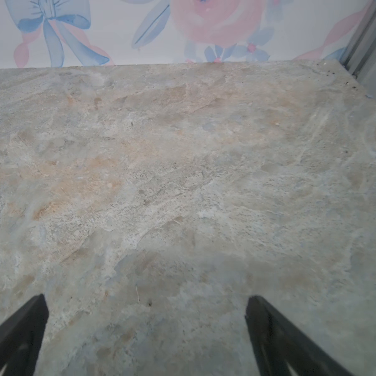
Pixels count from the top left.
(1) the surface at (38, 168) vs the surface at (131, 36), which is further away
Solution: The surface at (131, 36)
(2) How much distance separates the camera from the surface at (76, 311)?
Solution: 14.3 cm
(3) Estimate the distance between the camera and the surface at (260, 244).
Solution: 19.2 cm
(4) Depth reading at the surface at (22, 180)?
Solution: 20.4 cm
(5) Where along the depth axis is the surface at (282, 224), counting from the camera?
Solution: 20.6 cm
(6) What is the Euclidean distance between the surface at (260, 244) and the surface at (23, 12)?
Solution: 48.6 cm
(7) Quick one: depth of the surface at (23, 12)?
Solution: 31.5 cm
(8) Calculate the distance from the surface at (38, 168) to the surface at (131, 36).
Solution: 27.7 cm
